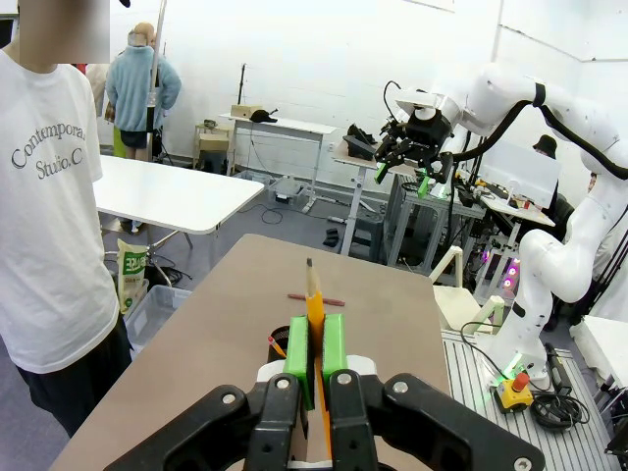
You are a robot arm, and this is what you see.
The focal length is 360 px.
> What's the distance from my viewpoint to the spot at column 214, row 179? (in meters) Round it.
1.5 m.
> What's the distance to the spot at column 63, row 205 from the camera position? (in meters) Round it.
0.5 m.
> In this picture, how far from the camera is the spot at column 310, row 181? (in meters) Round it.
4.5 m.
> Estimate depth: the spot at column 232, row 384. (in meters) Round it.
0.6 m.
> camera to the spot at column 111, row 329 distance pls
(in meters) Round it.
0.7 m.
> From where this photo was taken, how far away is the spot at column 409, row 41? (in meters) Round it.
3.7 m.
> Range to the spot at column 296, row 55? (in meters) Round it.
4.0 m.
